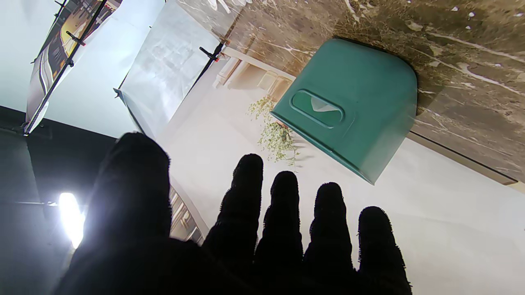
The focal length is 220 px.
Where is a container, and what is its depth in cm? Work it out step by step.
Pixel: (348, 107)
Edge pixels: (320, 150), (387, 53)
Span in pixels = √((387 − 320)² + (150 − 53)²) = 118 px
Physical span ≈ 14.6 cm
Depth = focal length × physical span ÷ span in pixels = 220 × 14.6 ÷ 118 = 27.2 cm
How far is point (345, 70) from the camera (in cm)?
29.3
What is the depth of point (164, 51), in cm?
213.8
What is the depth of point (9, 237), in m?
2.20
